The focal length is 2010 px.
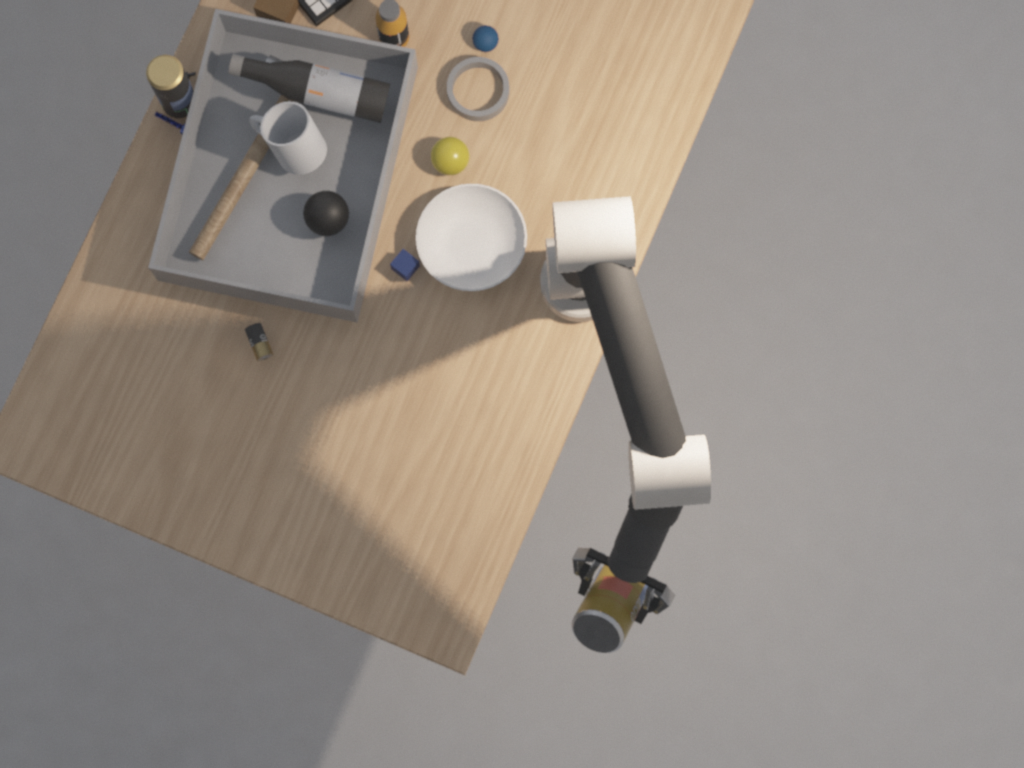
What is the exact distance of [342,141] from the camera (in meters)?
2.98

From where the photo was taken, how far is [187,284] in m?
2.93

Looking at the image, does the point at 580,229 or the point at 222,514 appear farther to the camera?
the point at 222,514

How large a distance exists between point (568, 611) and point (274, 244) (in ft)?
3.61

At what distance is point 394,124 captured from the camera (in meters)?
2.91

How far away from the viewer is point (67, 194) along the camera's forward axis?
153.52 inches

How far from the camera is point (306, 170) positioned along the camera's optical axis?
9.617 ft

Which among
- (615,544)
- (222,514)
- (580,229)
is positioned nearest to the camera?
(580,229)

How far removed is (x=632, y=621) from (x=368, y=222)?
72.1 cm

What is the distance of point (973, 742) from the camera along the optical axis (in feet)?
12.09

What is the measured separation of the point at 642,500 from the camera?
8.215ft

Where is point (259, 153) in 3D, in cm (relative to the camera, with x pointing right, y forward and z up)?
(-37.0, 295.6, 33.8)

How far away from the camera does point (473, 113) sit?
2.97 metres

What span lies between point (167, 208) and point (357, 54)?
37.0 cm

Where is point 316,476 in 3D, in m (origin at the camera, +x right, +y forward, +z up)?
(-0.280, 2.889, -0.133)

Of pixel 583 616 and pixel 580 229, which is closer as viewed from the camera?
pixel 580 229

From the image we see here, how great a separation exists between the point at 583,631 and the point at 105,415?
30.48 inches
